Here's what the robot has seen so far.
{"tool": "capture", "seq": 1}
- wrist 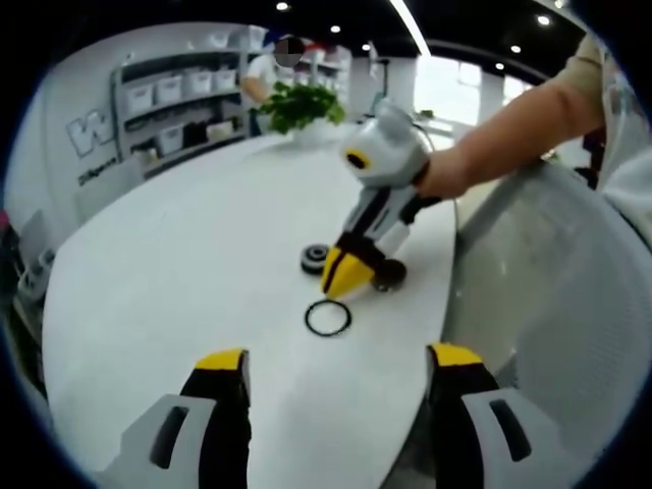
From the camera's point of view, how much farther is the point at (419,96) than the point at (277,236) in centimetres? Roughly 337.9 cm
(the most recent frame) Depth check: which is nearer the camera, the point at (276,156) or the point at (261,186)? The point at (261,186)
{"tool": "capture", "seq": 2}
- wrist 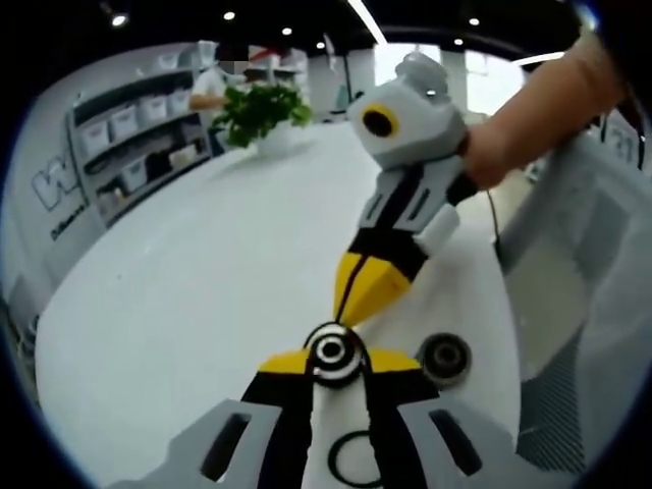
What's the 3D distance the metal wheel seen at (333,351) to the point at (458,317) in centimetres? Roughly 11.3 cm
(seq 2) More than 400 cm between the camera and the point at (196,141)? No
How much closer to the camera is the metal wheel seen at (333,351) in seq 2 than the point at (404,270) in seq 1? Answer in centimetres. 10.2 cm
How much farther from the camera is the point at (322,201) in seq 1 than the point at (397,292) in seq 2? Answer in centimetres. 28.4 cm
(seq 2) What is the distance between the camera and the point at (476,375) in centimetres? Roughly 11.7 cm
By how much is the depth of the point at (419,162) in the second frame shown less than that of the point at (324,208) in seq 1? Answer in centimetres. 24.4 cm
